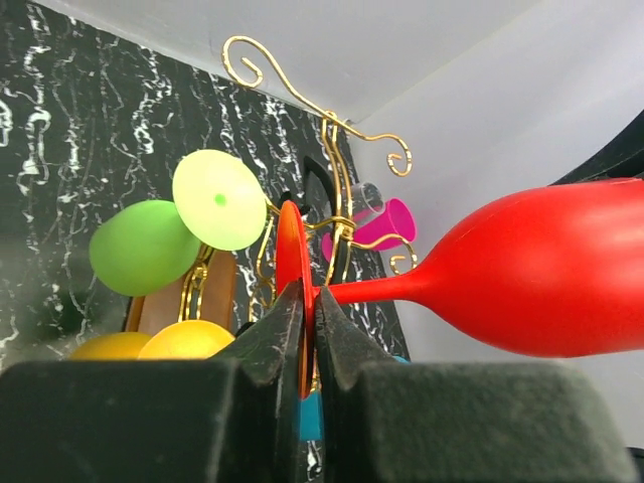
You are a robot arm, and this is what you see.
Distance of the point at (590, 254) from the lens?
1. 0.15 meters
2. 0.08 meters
1
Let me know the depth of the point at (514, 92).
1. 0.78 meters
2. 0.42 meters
1
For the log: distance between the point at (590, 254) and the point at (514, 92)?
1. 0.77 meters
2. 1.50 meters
1
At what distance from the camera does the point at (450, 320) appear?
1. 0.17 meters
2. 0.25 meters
1
